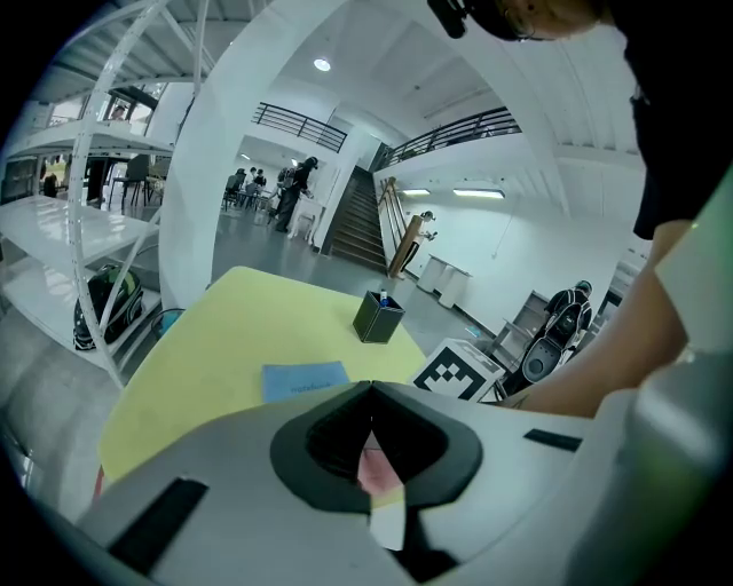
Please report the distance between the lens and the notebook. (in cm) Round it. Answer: 27
